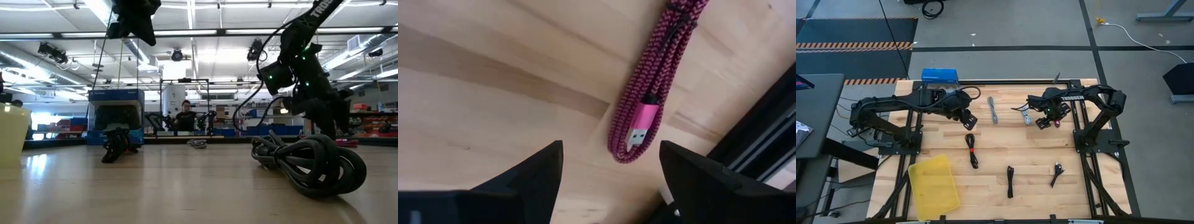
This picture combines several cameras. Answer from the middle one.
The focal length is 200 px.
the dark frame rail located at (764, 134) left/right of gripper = right
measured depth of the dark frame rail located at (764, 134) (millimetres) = 172
